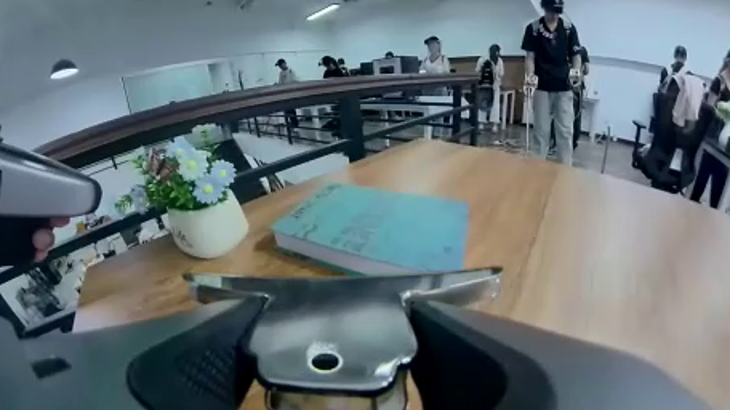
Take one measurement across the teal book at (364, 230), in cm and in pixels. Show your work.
Physical size ~ 25.1 cm
Opposite edges: (278, 219), (464, 243)
Size in pixels = sqrt((464 - 278)**2 + (243 - 219)**2) = 188 px
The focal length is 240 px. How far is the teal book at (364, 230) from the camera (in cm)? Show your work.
Depth = focal length * physical size / size in pixels = 240 * 25.1 / 188 = 32.0 cm
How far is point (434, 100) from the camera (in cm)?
207.7
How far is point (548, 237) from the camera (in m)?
0.281
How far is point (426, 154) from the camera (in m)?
0.674
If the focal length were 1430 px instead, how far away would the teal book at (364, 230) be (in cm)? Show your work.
Depth = focal length * physical size / size in pixels = 1430 * 25.1 / 188 = 190.9 cm
